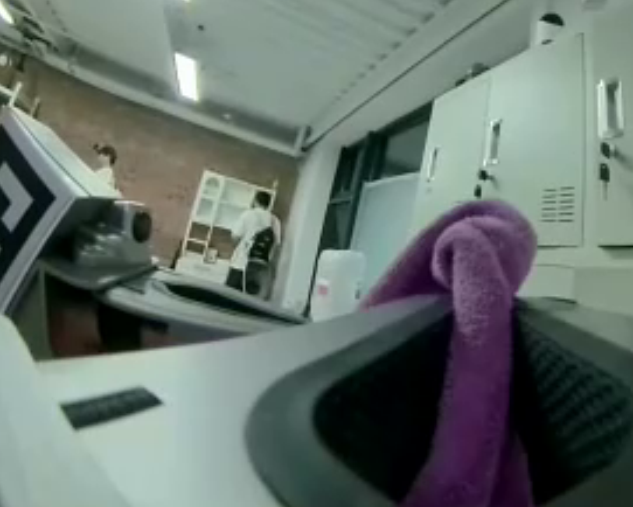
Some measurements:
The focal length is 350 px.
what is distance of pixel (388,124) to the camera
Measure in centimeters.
Its depth is about 331.7 cm.
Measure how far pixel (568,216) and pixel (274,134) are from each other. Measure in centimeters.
Roughly 481.3 cm.
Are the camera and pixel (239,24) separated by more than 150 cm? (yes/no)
Yes.
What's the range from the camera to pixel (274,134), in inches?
Somewhere near 193.7 in.
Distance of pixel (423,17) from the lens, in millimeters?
The camera is 1879 mm from pixel (423,17).
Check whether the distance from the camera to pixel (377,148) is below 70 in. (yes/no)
No.
